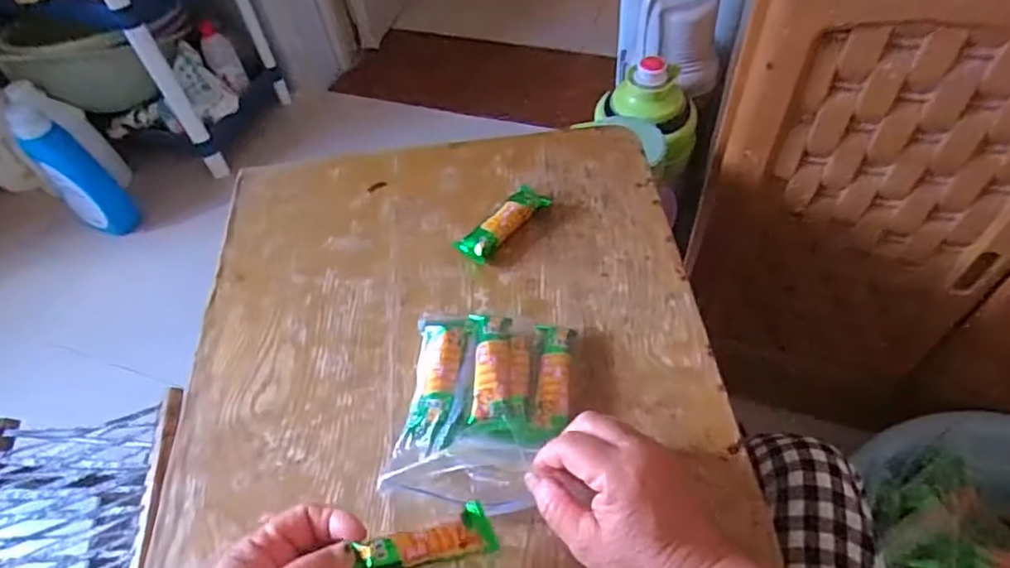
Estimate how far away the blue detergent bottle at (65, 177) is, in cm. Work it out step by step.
Opposite edges: (7, 106), (133, 232)
True size ≈ 34.8 cm
Apparent size = √((133 − 7)² + (232 − 106)²) = 178 px
Focal length ≈ 620 px
Distance from the camera = focal length × true size ÷ apparent size = 620 × 34.8 ÷ 178 = 121.2 cm
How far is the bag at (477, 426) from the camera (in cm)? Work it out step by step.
Opposite edges: (505, 316), (461, 503)
True size ≈ 13.3 cm
Apparent size = √((505 − 461)² + (503 − 316)²) = 192 px
Distance from the camera = focal length × true size ÷ apparent size = 620 × 13.3 ÷ 192 = 42.9 cm
